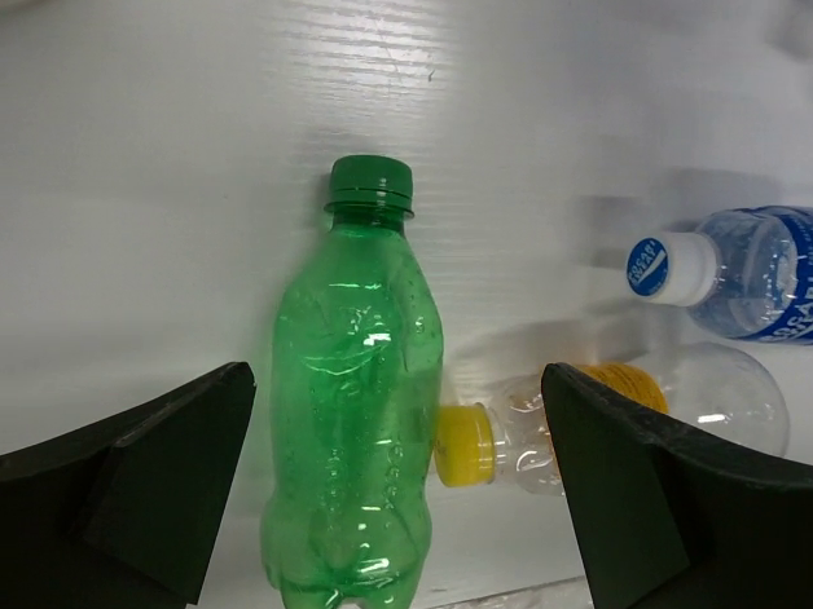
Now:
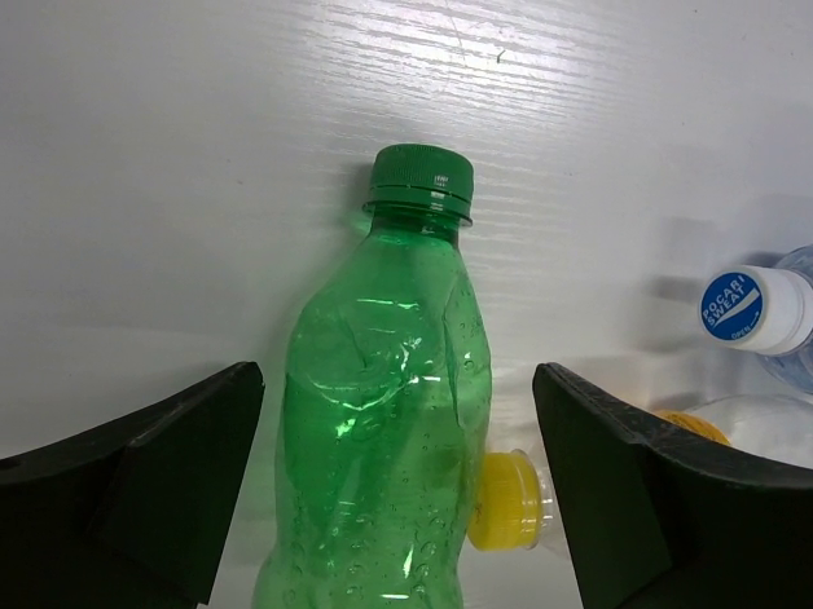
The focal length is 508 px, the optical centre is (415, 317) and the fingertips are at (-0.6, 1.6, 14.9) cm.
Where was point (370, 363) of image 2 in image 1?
[345, 336]
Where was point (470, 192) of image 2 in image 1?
[410, 189]
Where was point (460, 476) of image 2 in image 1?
[416, 417]
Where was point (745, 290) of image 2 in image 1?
[655, 252]
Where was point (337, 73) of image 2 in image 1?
[297, 102]
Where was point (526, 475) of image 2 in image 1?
[481, 422]
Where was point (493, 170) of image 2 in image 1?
[435, 169]
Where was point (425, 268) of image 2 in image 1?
[380, 254]
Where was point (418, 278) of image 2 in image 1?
[376, 263]
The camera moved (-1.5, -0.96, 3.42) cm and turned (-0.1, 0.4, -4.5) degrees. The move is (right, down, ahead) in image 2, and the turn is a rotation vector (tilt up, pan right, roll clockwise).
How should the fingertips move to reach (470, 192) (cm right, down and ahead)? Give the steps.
Same point in image 1: (410, 189)
Lens distortion: small
With the camera's turn undone = (410, 189) rotated by (0.1, -0.4, 4.5) degrees = (417, 188)
Parallax in x = 417 - 470 = -53 px
Pixels from centre = 417 - 415 = 2 px
Depth = (focal length * move right - pixels from centre * move ahead) / parallax = (508 * (-1.5) - 2 * 3.42) / (-53) = (-762 - 6.84) / (-53) = -768.84 / (-53) = 14.5 cm
Right of the camera = (x - centre x) * depth / focal length = (470 - 415) * 14.5 / 508 = 1.6 cm
Down from the camera = (y - centre y) * depth / focal length = (192 - 317) * 14.5 / 508 = -3.6 cm
From the fingertips = (right, down, depth) - fingertips = (1.6, -3.6, 14.5) - (-0.6, 1.6, 14.9) = (2.2, -5.2, -0.4) cm
Would the fingertips close on that exact spot? no
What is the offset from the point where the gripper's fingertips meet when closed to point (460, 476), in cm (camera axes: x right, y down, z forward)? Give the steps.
Same point in image 1: (416, 417)
Lens distortion: small
With the camera's turn undone = (416, 417) rotated by (0.1, -0.4, 4.5) degrees = (405, 416)
Parallax in y = 416 - 476 = -60 px
Pixels from centre = 416 - 317 = 99 px
Depth = (focal length * move down - pixels from centre * move ahead) / parallax = (508 * (-0.96) - 99 * 3.42) / (-60) = (-487.68 - 338.58) / (-60) = -826.26 / (-60) = 13.8 cm
Right of the camera = (x - centre x) * depth / focal length = (460 - 415) * 13.8 / 508 = 1.2 cm
Down from the camera = (y - centre y) * depth / focal length = (476 - 317) * 13.8 / 508 = 4.3 cm
From the fingertips = (right, down, depth) - fingertips = (1.2, 4.3, 13.8) - (-0.6, 1.6, 14.9) = (1.8, 2.7, -1.1) cm
Would the fingertips close on that exact spot? maybe
